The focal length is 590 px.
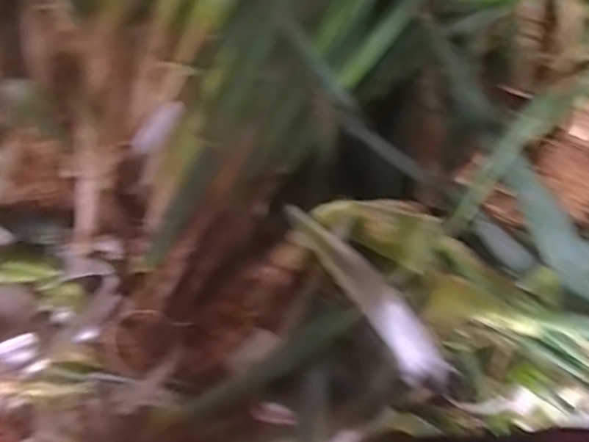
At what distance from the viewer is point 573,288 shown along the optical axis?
70.8 centimetres

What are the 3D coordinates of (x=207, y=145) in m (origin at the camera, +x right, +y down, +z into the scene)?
(-0.111, -0.097, 0.750)

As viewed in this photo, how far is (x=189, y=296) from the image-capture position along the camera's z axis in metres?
0.706

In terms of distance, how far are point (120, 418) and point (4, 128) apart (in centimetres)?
37.6

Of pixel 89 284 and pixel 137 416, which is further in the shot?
pixel 89 284

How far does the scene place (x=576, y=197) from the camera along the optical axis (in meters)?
0.742

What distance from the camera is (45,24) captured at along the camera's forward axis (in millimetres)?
688

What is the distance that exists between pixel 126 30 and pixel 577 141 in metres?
0.572

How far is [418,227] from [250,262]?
21.4cm

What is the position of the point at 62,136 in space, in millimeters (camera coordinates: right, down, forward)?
(-278, -102, 702)

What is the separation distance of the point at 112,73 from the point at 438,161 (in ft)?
1.411

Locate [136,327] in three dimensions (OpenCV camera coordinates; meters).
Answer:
(-0.181, 0.123, 0.672)

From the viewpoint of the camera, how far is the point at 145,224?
72.4 cm

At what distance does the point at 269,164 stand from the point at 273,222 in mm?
75

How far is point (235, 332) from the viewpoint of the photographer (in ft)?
2.285

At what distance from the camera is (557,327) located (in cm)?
67.2

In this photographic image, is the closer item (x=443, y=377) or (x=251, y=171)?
(x=443, y=377)

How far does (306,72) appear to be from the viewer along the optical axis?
30.45 inches

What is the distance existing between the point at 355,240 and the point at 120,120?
32.3 centimetres

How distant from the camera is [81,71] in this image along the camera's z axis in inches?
27.70
